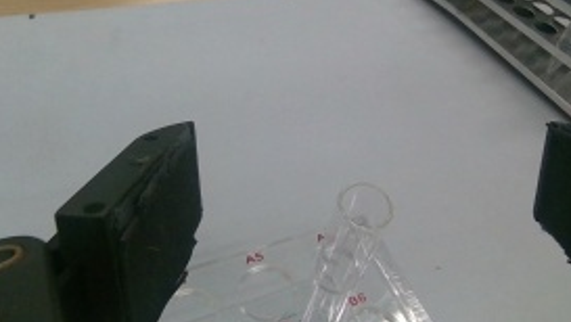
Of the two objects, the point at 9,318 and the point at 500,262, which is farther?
the point at 500,262

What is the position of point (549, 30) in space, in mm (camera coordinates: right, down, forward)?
(205, -102, 333)

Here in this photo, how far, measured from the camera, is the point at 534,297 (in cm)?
22.4

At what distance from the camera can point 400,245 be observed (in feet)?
0.781

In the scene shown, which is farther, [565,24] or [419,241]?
[565,24]

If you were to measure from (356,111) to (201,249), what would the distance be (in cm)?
14.3

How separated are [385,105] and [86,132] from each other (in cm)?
19.1

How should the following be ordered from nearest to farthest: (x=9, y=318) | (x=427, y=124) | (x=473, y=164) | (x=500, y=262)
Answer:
1. (x=9, y=318)
2. (x=500, y=262)
3. (x=473, y=164)
4. (x=427, y=124)

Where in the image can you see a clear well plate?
[235,308]

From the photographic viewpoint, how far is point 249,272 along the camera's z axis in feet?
0.722

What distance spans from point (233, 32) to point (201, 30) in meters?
0.024

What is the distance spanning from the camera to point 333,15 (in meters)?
0.391

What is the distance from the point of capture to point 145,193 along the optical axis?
7.4 centimetres

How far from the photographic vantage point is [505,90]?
34.3 centimetres

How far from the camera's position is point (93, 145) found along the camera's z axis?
0.265 metres

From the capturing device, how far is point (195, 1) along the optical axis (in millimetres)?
381

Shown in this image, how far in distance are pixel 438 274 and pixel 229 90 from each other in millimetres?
176

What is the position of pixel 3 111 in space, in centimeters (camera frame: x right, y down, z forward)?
(-16.3, -2.9, 27.5)
